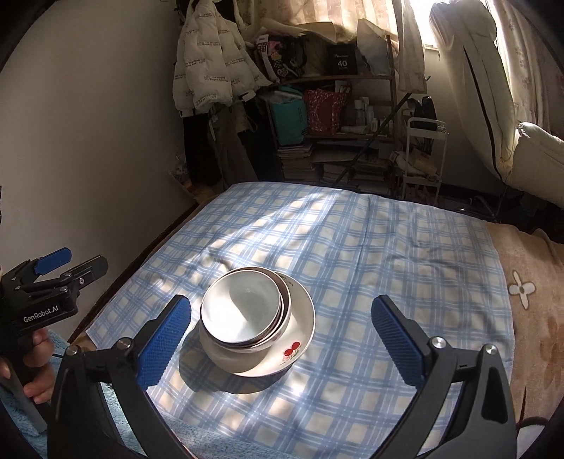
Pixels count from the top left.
distance from camera to the red cherry motif located at (295, 346) (mm):
287
measured depth of the blue-and-white checked cloth located at (353, 247) (mm):
428
nearest pick (the thin metal-rimmed bowl located at (284, 307), the spot at (188, 124)):
thin metal-rimmed bowl located at (284, 307)
range offset the spot at (314, 190) behind the plain white bowl located at (243, 307) (mm):
330
distance camera to the spot at (385, 245) (mm):
405
